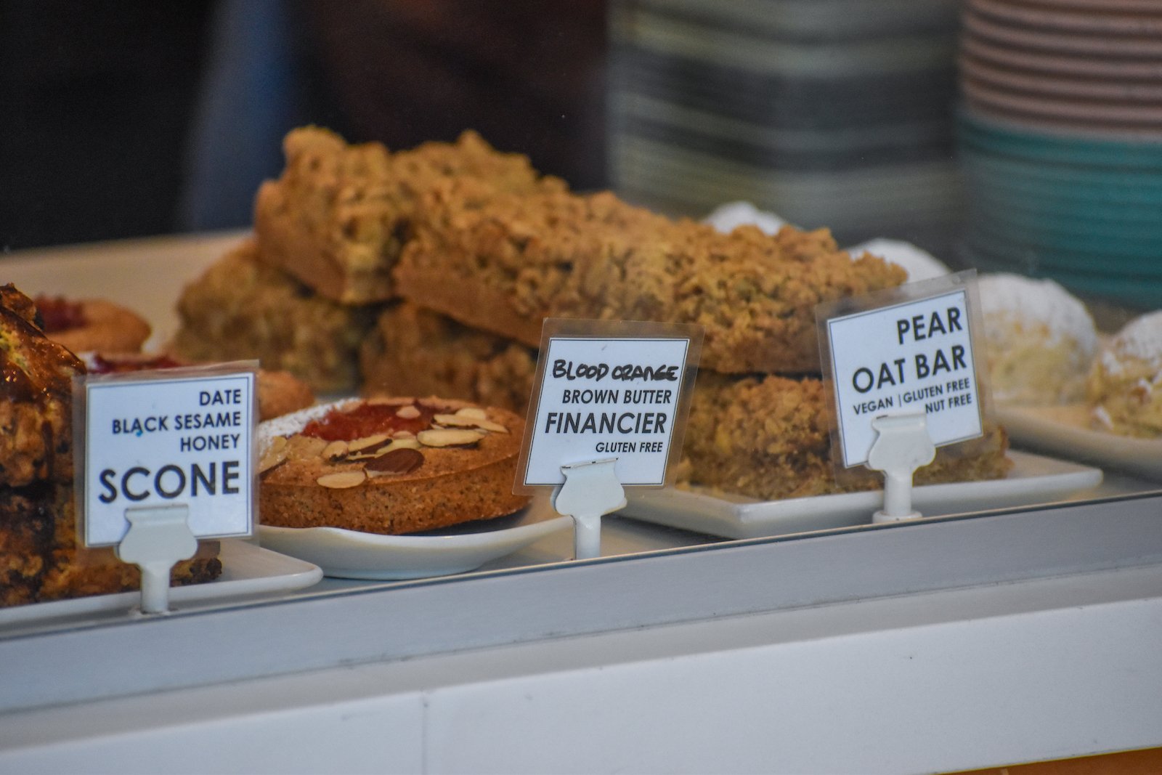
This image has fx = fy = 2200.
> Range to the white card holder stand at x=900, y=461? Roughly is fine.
82 centimetres
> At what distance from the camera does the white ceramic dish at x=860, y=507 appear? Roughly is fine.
83 centimetres
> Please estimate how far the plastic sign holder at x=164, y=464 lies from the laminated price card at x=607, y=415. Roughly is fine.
16 centimetres
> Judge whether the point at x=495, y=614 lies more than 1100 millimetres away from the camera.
no
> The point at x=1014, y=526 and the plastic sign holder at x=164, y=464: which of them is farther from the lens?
the point at x=1014, y=526
